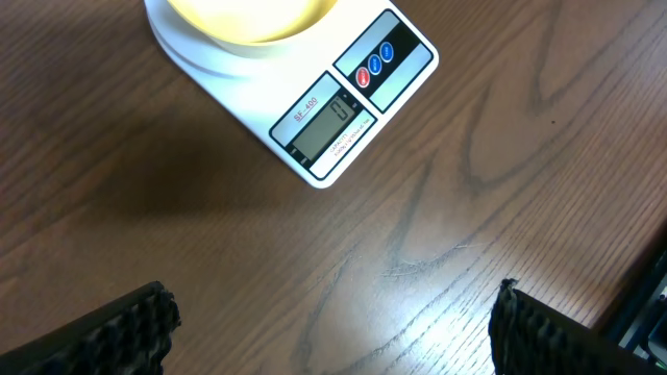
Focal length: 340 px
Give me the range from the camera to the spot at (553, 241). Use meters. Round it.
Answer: 0.29 m.
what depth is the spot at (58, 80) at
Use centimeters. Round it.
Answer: 26 cm.
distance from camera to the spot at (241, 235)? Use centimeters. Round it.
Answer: 27 cm.
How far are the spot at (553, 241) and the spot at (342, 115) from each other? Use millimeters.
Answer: 208 mm.
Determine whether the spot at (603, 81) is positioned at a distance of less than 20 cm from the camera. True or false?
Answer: False.
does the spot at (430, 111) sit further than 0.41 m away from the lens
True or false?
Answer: False.
